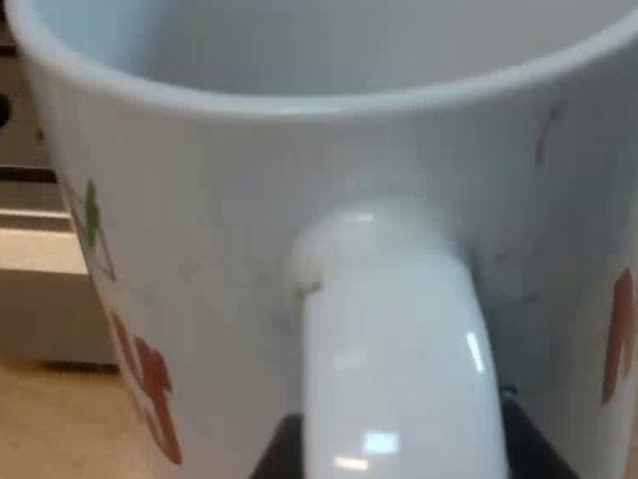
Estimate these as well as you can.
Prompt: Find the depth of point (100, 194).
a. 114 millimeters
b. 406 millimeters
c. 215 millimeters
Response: a

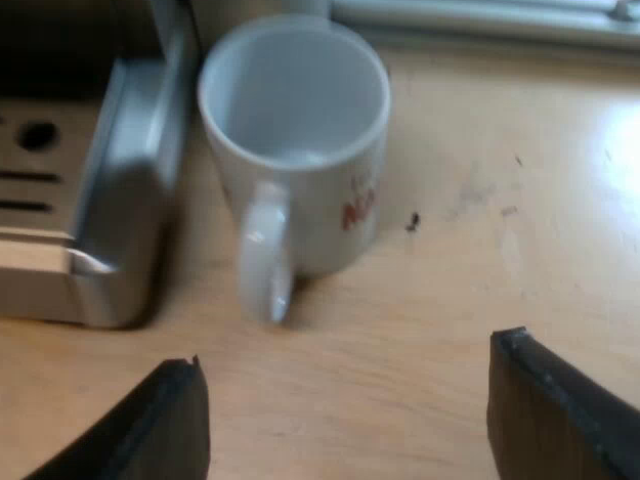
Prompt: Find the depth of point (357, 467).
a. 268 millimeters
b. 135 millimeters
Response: a

